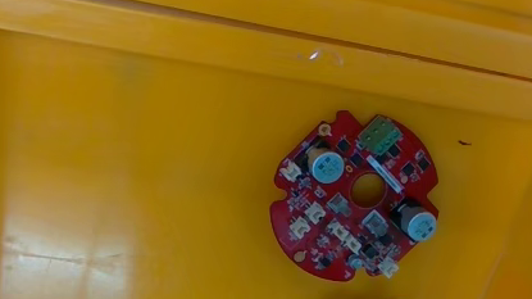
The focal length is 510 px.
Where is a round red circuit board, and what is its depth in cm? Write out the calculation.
Position in the image: (318, 220)
Edge pixels: (293, 260), (417, 137)
Span in the image = √((417 - 293)² + (260 - 137)²) = 175 px
Actual span ≈ 9.1 cm
Distance from the camera = focal length · actual span / span in the image = 510 · 9.1 / 175 = 26.5 cm
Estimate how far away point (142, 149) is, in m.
0.258
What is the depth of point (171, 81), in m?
0.246
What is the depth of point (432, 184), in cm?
26.9
